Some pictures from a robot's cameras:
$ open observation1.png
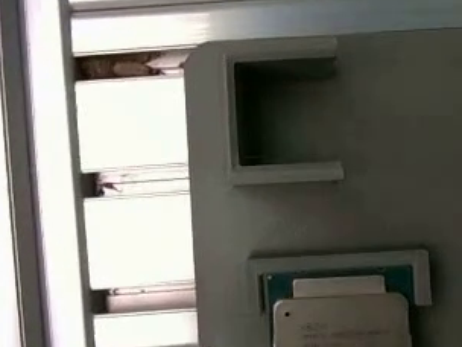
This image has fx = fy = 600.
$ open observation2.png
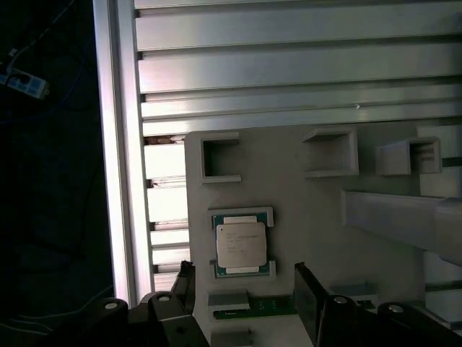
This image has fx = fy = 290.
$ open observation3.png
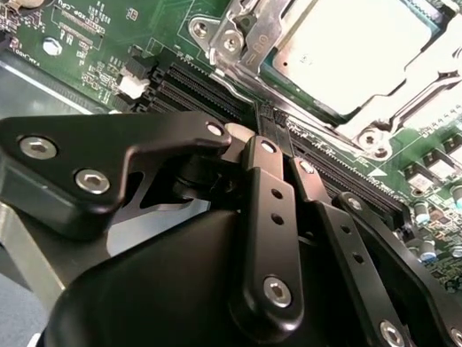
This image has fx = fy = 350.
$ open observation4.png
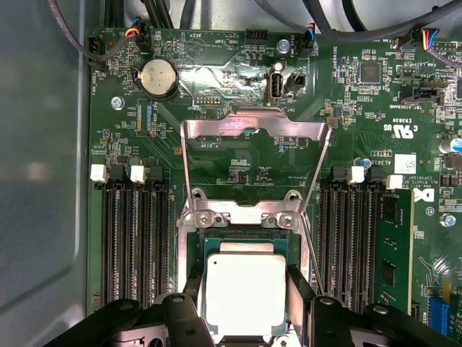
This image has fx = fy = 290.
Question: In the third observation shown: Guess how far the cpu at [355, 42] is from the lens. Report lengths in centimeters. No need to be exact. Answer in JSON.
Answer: {"value_cm": 12}

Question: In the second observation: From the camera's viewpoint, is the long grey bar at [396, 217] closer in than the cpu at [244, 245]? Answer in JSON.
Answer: {"value": true}

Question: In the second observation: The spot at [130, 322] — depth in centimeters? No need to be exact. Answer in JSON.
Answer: {"value_cm": 10}

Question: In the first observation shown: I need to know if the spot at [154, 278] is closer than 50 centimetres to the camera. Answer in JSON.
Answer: {"value": true}

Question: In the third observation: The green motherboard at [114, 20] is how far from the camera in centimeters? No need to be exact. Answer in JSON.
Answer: {"value_cm": 15}

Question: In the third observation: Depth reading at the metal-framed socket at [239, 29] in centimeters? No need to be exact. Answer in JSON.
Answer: {"value_cm": 13}

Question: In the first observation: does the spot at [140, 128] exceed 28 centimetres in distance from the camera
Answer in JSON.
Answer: {"value": false}

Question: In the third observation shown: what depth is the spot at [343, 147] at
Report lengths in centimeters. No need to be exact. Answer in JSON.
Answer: {"value_cm": 16}

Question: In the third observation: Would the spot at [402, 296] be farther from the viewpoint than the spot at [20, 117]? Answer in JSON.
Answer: {"value": true}

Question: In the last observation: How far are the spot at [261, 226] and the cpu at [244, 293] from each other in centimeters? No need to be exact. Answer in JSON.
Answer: {"value_cm": 4}

